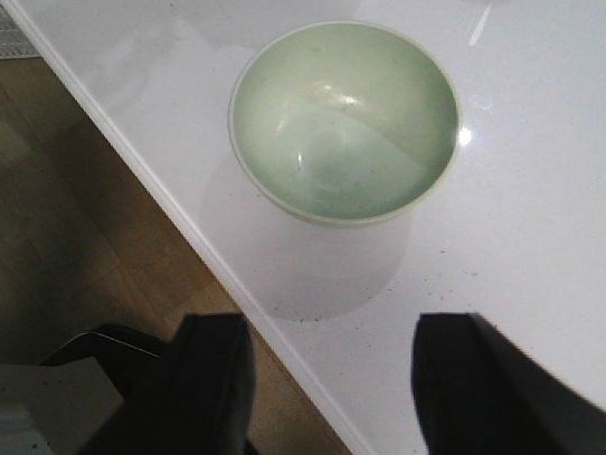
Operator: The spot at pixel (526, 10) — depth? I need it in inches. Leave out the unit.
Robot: 17.1
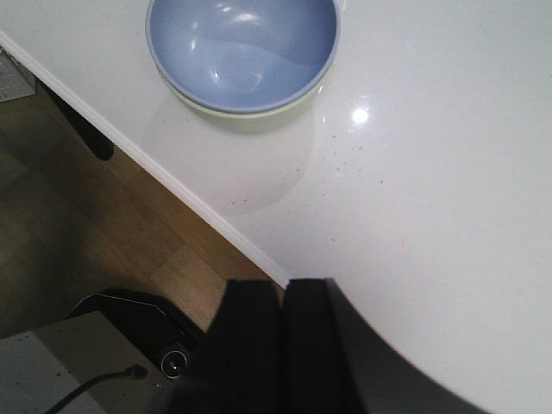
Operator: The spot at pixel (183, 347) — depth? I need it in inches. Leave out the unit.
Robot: 39.3
